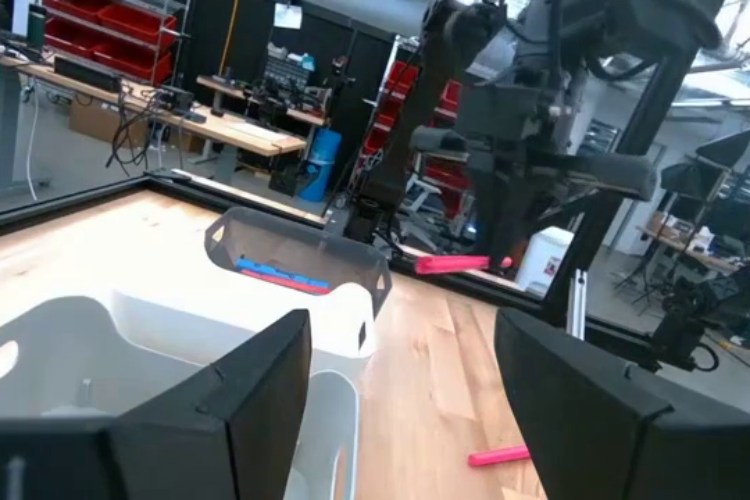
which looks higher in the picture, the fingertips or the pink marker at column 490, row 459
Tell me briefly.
The fingertips are higher in the picture.
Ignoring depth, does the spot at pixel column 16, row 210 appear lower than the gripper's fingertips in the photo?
No.
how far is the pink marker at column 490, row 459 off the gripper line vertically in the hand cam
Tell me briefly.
Looks like 23.9 cm down.
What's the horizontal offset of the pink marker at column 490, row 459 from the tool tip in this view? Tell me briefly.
For the pink marker at column 490, row 459: 9.6 cm right.
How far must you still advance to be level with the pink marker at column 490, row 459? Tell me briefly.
20.3 cm along the approach axis.
